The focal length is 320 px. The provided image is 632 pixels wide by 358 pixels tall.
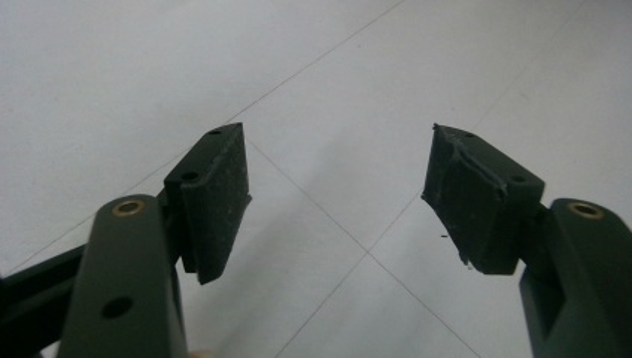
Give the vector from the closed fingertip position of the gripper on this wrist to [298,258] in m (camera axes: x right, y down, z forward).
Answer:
(-0.012, 0.038, 0.030)

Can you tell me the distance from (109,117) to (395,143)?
0.142 metres

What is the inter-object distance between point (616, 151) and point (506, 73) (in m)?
0.076

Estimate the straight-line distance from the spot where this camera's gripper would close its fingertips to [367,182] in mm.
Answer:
54

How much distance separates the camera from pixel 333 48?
7.62 inches

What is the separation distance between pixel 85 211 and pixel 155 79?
0.074 metres

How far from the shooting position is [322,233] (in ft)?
0.471

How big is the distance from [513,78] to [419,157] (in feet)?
0.310

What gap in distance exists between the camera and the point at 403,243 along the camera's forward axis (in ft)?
0.480

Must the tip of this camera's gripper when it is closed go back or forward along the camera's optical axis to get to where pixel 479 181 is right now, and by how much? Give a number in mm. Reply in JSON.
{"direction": "back", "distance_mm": 25}

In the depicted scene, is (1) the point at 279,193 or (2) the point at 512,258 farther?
(1) the point at 279,193

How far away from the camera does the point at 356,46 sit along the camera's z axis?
7.75 inches

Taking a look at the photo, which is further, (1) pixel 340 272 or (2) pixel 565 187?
(2) pixel 565 187

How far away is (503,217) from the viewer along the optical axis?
78 mm

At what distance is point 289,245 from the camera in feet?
0.457

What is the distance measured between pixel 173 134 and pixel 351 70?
0.103 m

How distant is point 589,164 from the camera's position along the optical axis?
18.0cm

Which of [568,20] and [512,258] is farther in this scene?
[568,20]

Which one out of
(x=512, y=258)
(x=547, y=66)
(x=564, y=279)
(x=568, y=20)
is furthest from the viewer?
(x=568, y=20)

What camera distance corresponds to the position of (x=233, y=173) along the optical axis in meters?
0.091

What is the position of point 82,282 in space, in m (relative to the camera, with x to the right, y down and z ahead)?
(-0.042, 0.019, 0.058)

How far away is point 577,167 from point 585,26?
0.132 m

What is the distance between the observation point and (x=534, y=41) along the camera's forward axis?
22.2 centimetres

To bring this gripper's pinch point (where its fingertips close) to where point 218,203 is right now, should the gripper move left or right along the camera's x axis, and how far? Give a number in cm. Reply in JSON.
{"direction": "left", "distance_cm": 3.0}

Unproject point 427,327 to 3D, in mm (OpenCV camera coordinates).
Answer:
(45, 61, 132)

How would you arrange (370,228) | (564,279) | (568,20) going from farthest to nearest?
(568,20)
(370,228)
(564,279)

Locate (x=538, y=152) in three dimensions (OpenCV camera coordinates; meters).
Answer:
(0.124, -0.015, 0.179)
